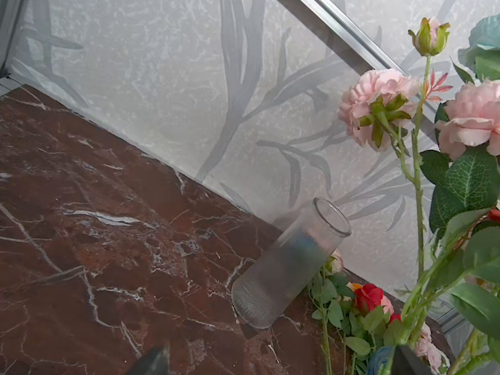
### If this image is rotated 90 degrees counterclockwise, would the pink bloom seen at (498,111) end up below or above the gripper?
Above

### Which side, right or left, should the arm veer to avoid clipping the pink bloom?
Left

